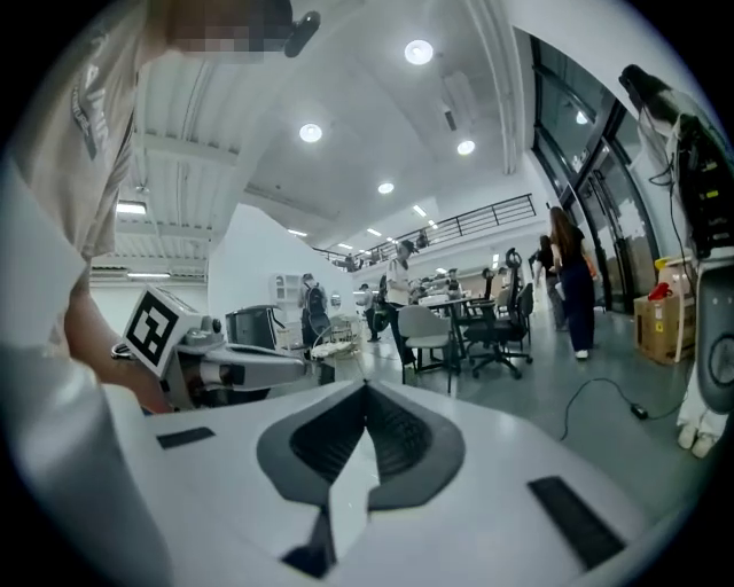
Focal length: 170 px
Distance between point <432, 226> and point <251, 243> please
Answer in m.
around 5.54 metres
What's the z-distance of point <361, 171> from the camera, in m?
around 4.89 metres
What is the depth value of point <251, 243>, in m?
around 3.21 metres
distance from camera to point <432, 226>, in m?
around 5.71 metres
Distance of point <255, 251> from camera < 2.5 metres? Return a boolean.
false
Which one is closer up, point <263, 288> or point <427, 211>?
point <263, 288>
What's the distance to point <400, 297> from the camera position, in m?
around 1.92 metres
